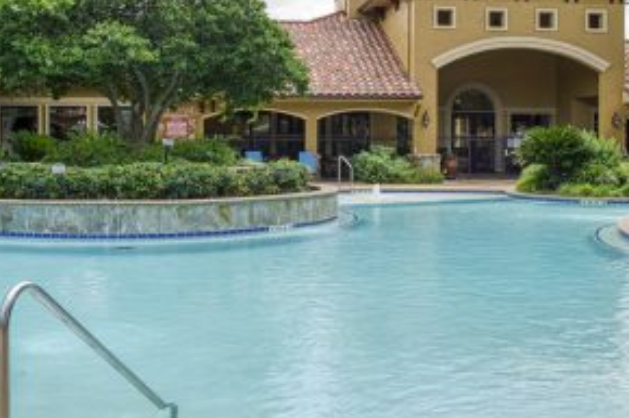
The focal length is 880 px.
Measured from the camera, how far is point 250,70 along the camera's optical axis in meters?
19.5

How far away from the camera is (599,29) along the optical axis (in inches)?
1177

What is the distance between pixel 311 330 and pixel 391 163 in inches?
737

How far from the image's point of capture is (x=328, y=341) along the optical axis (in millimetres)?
8882

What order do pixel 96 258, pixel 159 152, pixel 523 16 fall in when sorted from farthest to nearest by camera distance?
pixel 523 16
pixel 159 152
pixel 96 258

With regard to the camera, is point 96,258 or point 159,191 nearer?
point 96,258

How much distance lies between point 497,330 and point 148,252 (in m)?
7.24

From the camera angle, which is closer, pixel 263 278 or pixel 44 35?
pixel 263 278

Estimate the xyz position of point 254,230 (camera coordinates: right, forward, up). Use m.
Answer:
(-1.13, 16.88, -0.39)

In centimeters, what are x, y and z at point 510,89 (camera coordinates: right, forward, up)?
(750, 3300, 457)

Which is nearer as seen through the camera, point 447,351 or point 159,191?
point 447,351

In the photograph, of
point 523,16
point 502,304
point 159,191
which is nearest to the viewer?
point 502,304

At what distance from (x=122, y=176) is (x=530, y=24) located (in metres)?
18.0

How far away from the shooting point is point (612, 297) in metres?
10.9

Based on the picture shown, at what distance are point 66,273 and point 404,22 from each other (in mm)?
20192

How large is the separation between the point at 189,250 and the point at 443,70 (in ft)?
63.9

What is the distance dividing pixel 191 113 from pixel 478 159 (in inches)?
435

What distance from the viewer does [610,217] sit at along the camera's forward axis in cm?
1964

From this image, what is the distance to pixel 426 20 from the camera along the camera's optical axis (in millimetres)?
29031

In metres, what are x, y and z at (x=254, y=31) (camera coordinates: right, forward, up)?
(-1.29, 18.90, 3.88)

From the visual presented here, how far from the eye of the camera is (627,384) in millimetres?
7377

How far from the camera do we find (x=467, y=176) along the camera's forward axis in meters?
31.5

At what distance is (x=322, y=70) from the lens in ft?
97.2
